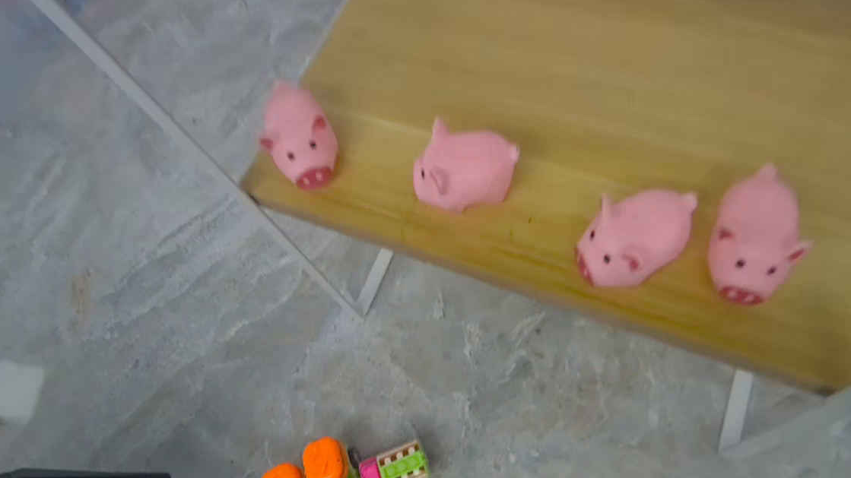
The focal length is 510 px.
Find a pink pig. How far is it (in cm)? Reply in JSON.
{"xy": [632, 240], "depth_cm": 19.7}
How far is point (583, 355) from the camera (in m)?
0.378
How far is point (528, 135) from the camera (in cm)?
25.1
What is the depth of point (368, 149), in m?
0.260
